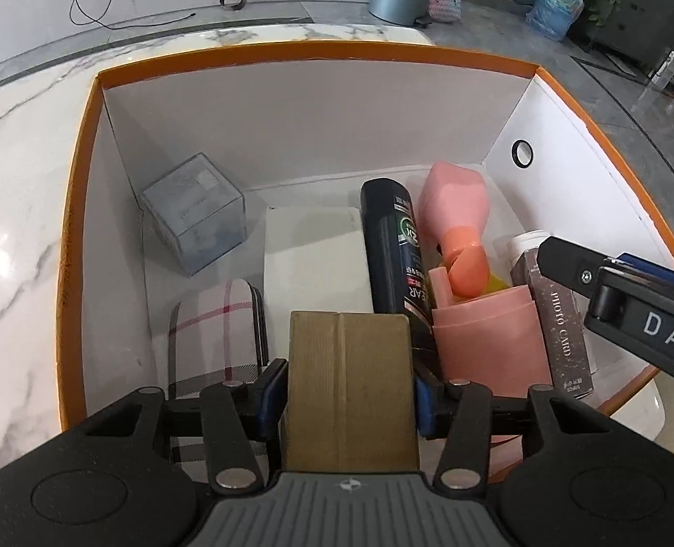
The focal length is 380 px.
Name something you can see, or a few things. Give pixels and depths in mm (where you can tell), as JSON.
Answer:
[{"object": "flat white box", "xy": [315, 262], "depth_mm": 206}, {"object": "marble tabletop", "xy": [0, 221]}, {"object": "black bottle", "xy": [394, 252], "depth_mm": 216}, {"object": "pink bottle", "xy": [456, 211], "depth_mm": 234}, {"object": "plaid case", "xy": [215, 334], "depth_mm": 175}, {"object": "orange-rimmed white bin", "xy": [297, 55], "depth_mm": 174}]

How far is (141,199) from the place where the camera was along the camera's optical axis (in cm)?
21.6

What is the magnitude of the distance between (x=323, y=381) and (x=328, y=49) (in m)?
0.164

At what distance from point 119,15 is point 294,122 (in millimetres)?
1528

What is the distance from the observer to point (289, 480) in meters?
0.059

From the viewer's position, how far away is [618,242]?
0.210 m

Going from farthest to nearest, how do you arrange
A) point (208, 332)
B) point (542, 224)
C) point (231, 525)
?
point (542, 224) > point (208, 332) > point (231, 525)

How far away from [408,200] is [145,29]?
1.444 meters

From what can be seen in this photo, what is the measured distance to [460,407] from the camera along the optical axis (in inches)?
3.45

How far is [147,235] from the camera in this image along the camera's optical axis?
0.748ft

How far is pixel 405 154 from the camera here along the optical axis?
0.895 ft

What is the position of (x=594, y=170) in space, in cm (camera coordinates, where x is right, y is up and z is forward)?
(18.1, 7.4, 21.9)

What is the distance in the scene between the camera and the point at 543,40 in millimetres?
1687

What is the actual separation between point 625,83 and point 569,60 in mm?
613

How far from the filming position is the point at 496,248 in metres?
0.269

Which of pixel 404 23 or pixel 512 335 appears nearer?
pixel 512 335

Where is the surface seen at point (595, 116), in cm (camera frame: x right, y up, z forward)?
(114.9, 70.7, 131.7)

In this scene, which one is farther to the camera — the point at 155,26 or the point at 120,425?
the point at 155,26
